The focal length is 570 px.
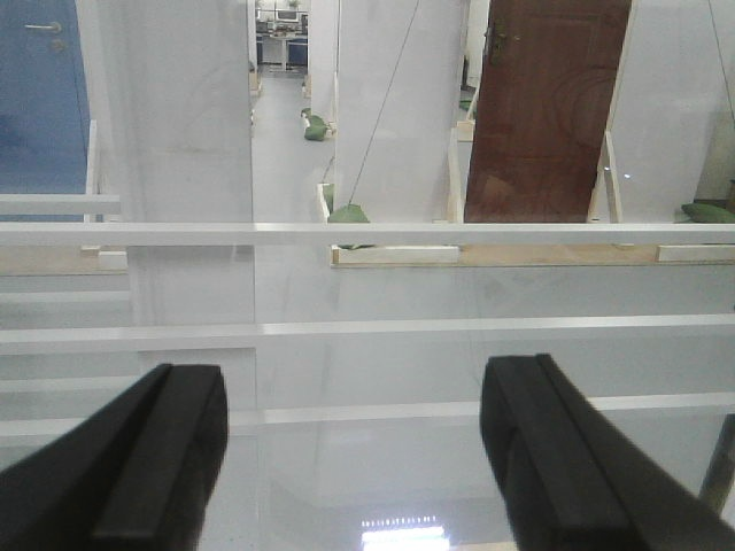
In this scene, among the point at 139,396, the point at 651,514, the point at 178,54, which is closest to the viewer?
the point at 651,514

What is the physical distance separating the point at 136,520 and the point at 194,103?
0.317 metres

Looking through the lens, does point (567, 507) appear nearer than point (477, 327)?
Yes

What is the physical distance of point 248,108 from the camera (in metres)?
0.398

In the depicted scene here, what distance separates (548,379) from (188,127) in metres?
0.305

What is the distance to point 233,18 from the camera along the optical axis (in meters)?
0.388

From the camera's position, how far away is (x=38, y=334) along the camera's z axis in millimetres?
405

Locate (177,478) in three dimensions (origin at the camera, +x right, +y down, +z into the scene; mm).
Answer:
(-27, 33, 82)

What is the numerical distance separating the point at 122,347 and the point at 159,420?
324 mm

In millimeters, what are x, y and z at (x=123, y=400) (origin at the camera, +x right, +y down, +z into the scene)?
(-41, 25, 96)

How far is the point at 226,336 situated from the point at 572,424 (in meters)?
0.297

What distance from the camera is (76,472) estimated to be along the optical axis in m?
0.075

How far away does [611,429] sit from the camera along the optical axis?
0.300 feet

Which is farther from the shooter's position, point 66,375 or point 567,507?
point 66,375

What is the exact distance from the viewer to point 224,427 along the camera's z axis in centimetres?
11.0

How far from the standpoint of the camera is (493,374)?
10.6 centimetres

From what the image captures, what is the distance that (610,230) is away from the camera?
40.0 centimetres

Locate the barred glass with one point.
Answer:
(459,327)
